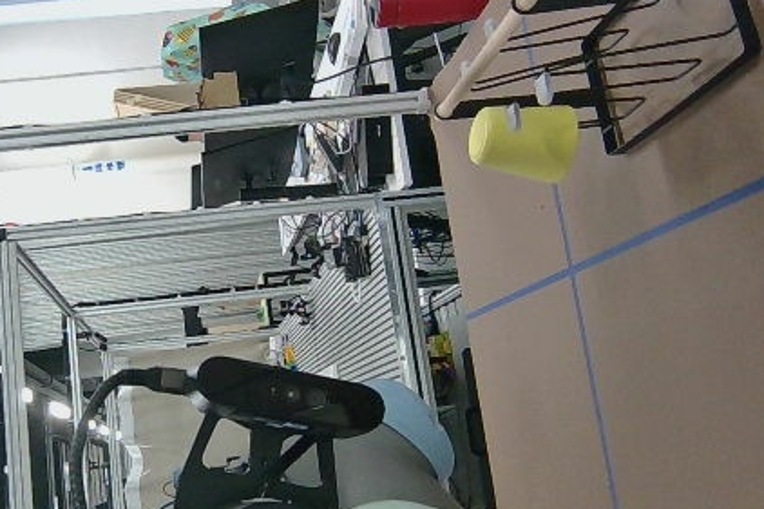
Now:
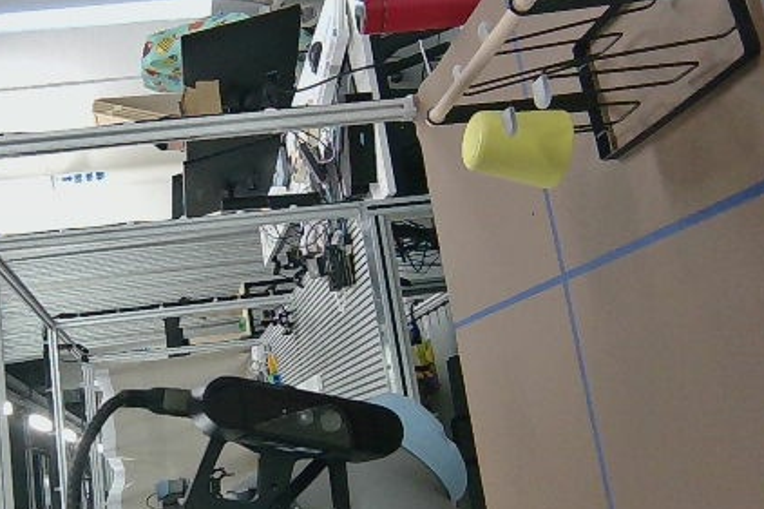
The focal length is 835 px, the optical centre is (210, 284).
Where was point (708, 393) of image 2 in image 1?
[708, 386]
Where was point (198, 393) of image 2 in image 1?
[192, 372]
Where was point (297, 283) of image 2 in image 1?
[315, 273]
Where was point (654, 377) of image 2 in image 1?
[657, 370]
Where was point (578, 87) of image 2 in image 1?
[585, 83]
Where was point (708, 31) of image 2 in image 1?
[710, 29]
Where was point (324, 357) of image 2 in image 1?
[340, 347]
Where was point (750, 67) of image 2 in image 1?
[750, 65]
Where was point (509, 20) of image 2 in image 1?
[513, 19]
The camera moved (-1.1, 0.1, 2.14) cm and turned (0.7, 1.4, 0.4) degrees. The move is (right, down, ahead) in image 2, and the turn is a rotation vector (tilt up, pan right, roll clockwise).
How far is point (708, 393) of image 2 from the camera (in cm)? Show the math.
In image 1: (708, 386)
Lens distortion: small
Corrected for the turn = (708, 386) rotated by (-0.7, -1.4, -0.4) degrees = (682, 391)
Parallax in x = 682 − 708 = -26 px
Pixels from centre = 682 − 210 = 472 px
Depth = (focal length × move right − pixels from centre × move ahead) ÷ parallax = (835 × (-1.1) − 472 × 2.14) ÷ (-26) = (-918.5 − 1010.08) ÷ (-26) = -1928.58 ÷ (-26) = 74.2 cm
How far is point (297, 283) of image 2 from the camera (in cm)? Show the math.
In image 1: (315, 273)
Lens distortion: small
Corrected for the turn = (315, 273) rotated by (-0.7, -1.4, -0.4) degrees = (294, 283)
Parallax in x = 294 − 297 = -3 px, too small to triangulate
Estimated depth ≈ 301.7 cm
